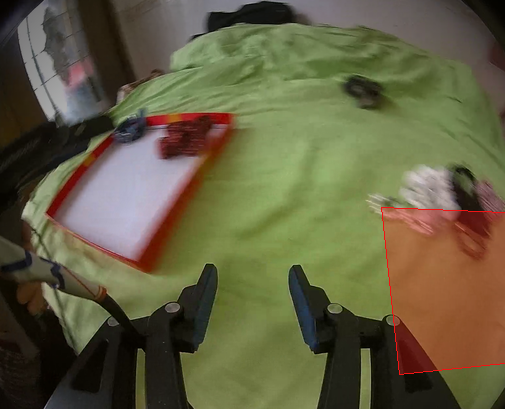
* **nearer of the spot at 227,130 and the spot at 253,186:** The spot at 253,186
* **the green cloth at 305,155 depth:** 25.2 cm
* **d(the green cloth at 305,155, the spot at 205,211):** 14.5 cm
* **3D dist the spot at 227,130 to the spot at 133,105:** 43.3 cm
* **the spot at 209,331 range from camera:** 12.9 cm
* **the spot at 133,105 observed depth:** 48.1 cm
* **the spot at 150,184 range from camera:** 24.2 cm
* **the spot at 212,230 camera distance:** 19.4 cm
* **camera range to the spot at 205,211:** 21.1 cm
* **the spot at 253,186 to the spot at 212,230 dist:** 6.8 cm
